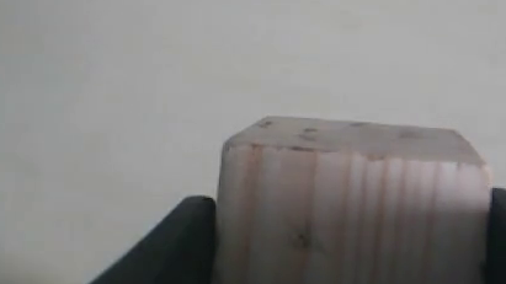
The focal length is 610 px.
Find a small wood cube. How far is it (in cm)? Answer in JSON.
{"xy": [308, 280], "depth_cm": 8.3}
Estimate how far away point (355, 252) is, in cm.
9.4
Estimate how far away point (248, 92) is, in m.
0.323
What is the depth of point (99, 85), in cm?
32.8
